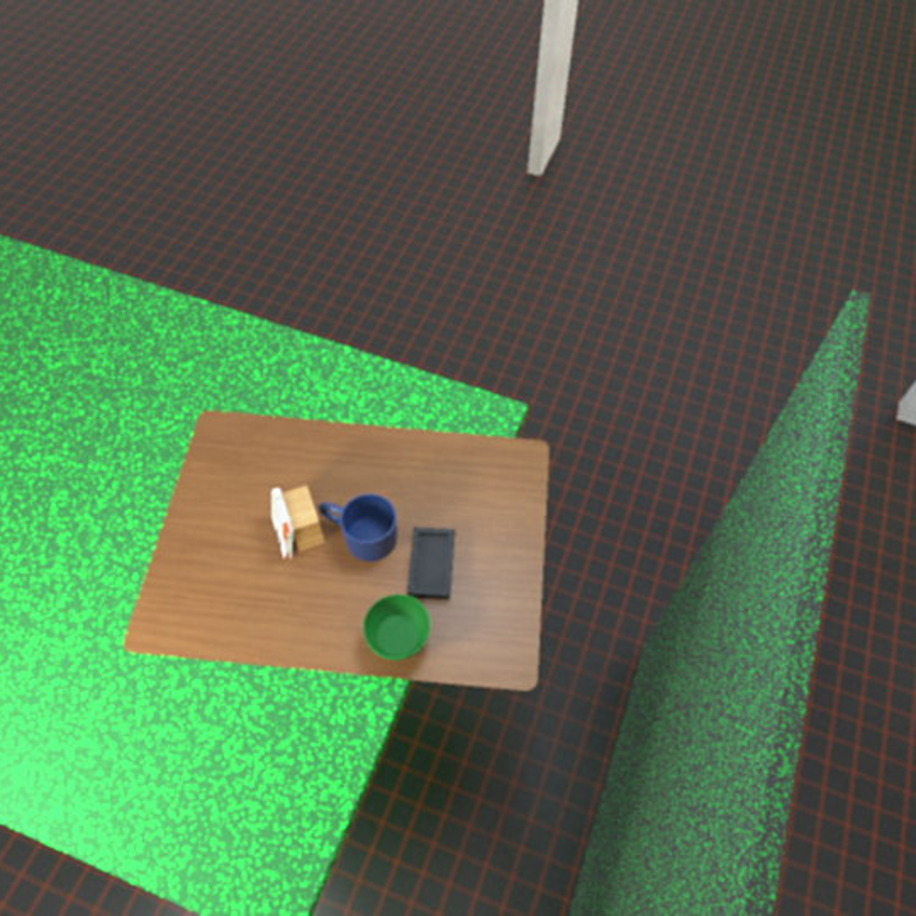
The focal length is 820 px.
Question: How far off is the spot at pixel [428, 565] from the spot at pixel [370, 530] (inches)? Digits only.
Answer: 4.0

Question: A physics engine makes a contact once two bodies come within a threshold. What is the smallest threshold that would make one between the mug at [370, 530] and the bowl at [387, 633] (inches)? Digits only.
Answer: 2.8

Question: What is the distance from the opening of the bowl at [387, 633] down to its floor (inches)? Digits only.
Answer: 1.4

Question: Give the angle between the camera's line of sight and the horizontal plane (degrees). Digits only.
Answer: 58

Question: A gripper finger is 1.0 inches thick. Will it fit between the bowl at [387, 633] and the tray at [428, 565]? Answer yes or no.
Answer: No

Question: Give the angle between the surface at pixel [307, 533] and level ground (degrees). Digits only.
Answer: 89

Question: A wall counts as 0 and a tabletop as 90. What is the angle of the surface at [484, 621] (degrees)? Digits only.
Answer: 90

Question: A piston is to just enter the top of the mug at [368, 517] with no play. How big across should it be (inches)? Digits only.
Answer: 2.9

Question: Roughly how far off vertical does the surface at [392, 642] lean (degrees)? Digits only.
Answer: 89

